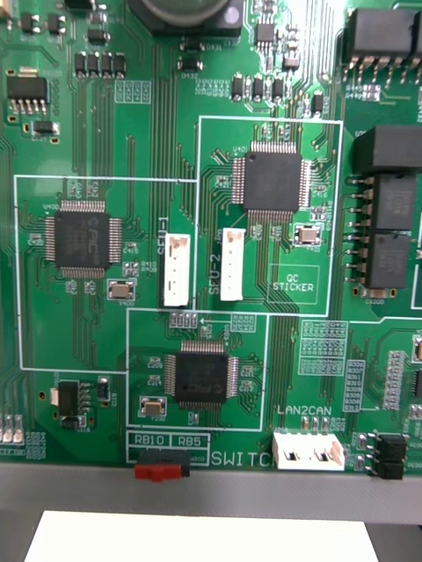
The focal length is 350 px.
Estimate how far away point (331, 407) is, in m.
0.07
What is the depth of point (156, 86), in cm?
6.0
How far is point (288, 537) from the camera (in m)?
0.22
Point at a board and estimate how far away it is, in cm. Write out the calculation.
Position in the image: (305, 346)
Endpoints: (211, 35), (211, 469)
Apparent size = 469 - 35 = 434 px
Physical size ≈ 8.0 cm
Depth = focal length × physical size / apparent size = 350 × 8.0 / 434 = 6.5 cm
